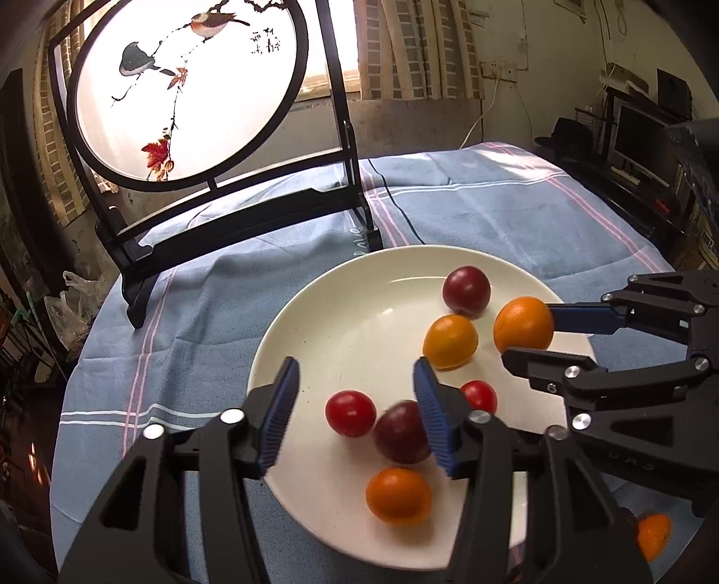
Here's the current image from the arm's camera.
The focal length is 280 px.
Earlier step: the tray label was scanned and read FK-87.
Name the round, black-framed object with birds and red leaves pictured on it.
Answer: Decorative table screen
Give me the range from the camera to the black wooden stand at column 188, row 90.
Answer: 0.195 m
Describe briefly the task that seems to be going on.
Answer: Moving small fruits with grippers
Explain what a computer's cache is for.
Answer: A cache keeps frequently used data close at hand so it can be accessed faster.
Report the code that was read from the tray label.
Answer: FK-87
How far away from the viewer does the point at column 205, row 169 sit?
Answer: 0.262 m
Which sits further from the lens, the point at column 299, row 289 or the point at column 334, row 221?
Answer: The point at column 334, row 221
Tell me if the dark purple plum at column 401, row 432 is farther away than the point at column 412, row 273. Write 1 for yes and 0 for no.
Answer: 0
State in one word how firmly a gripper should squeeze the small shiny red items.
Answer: Gently
